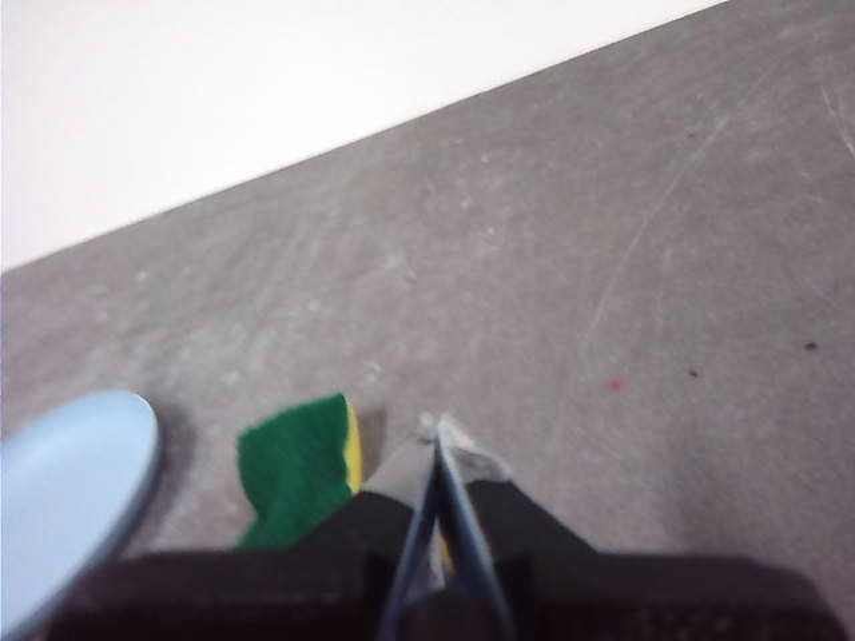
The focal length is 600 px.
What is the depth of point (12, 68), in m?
0.752
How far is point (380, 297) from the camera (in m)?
0.464
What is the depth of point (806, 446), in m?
0.247
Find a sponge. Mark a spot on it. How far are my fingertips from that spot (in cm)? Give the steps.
Where the fingertips would meet: pixel (442, 463), depth ≈ 12.3 cm
Sponge: pixel (298, 457), depth ≈ 31.4 cm
Ahead = object depth − fingertip depth = 31.4 − 12.3 = 19.1 cm
Right of the fingertips ≈ -7.4 cm
Down from the fingertips ≈ 4.2 cm
Straight-line distance = √(ahead² + right² + down²) = √(19.1² + (-7.4)² + 4.2²) = 20.9 cm
